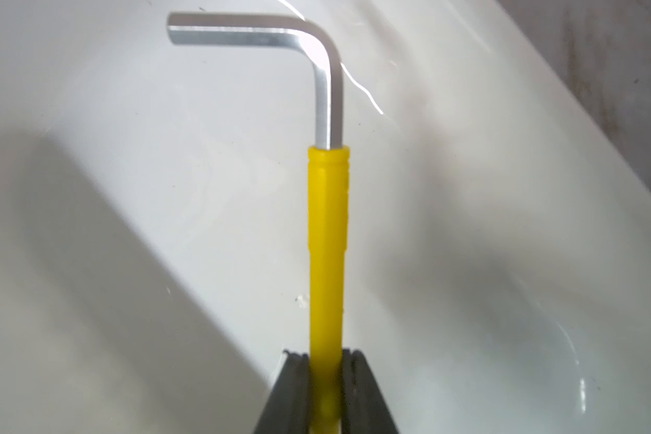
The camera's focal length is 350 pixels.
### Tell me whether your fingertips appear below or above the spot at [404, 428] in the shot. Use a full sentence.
The fingertips appear above the spot at [404, 428] in the shot.

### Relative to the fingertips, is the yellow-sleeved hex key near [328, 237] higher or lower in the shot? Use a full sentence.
The yellow-sleeved hex key near [328, 237] is higher in the shot.

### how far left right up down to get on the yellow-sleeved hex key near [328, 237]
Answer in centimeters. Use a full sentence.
To aim the arm at the yellow-sleeved hex key near [328, 237], jog it 0.0 cm left and 4.1 cm up.

